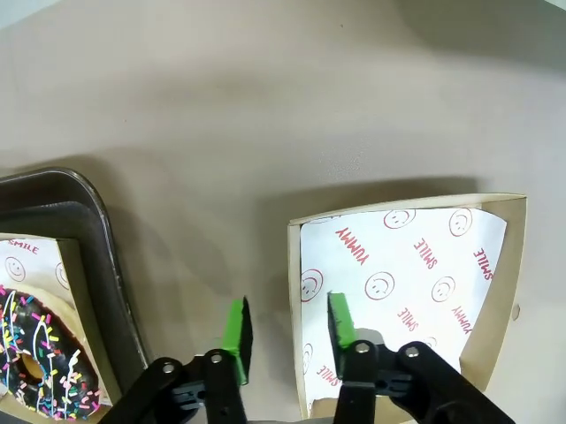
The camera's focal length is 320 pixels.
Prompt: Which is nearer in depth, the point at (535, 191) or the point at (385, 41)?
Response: the point at (385, 41)

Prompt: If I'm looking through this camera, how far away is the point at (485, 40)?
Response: 147 mm

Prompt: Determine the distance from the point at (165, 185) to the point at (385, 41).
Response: 137 mm

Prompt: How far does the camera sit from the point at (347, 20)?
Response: 142 mm

